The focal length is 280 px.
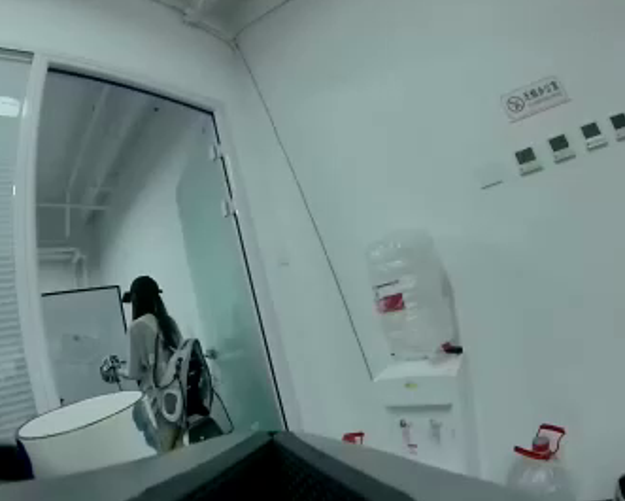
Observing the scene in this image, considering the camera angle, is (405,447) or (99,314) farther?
(99,314)

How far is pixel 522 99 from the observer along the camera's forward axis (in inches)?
36.82

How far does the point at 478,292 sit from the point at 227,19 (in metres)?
2.403

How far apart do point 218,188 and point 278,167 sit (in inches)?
13.93

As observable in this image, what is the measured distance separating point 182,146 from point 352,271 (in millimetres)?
1750

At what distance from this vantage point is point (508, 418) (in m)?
0.916

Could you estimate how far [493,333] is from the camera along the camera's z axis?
0.987 metres

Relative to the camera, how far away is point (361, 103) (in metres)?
1.301

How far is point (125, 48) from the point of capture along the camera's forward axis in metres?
1.073

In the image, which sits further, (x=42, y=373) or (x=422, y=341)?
(x=422, y=341)

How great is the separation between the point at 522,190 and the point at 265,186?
119.4cm

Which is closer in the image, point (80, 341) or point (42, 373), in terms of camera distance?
point (42, 373)

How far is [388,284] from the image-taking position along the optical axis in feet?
3.242

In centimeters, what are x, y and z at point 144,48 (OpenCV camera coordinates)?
(-81.8, -105.8, 116.5)

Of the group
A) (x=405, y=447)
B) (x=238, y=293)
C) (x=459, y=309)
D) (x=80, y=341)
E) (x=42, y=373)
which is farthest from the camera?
(x=80, y=341)

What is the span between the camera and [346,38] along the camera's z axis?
4.405ft

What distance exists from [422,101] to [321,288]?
967 mm

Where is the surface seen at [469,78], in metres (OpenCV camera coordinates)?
(0.650, -0.711, 1.040)

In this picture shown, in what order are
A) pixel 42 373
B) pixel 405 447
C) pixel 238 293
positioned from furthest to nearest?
1. pixel 238 293
2. pixel 405 447
3. pixel 42 373

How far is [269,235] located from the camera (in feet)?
4.752

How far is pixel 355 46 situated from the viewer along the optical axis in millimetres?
1315

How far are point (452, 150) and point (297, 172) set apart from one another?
755mm

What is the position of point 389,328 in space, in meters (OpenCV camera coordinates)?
(0.280, 0.273, 0.988)
